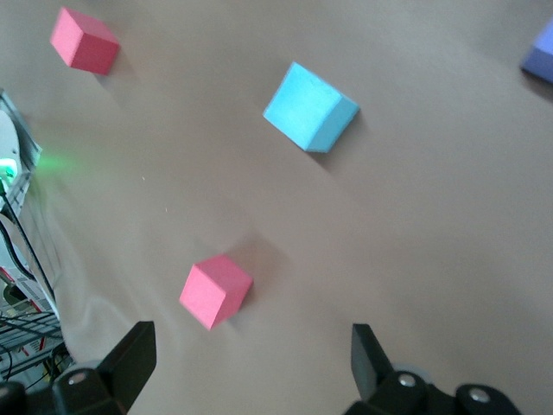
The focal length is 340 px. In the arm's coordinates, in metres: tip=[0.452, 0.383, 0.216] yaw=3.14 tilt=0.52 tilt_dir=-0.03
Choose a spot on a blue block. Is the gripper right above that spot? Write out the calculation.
Blue block: pixel (308, 110)
Where the gripper would land: (372, 244)
Error right in the picture ≈ -0.048 m
Error up in the picture ≈ 0.137 m
Picture right, in the arm's axes = (cos(yaw), sin(yaw)) = (cos(3.14), sin(3.14)) = (-1.000, 0.002)
Picture up, in the arm's axes = (-sin(yaw), cos(yaw)) = (-0.002, -1.000)
Move = error right * picture right + error up * picture up = -0.048 * (-1.000, 0.002) + 0.137 * (-0.002, -1.000) = (0.048, -0.137) m
New position = tip + move = (0.452, 0.383) + (0.048, -0.137) = (0.500, 0.246) m
Distance to move = sqrt(0.048^2 + (-0.137)^2) = 0.145 m
Lined up (within 0.02 m)? 0.145 >= 0.02, so no
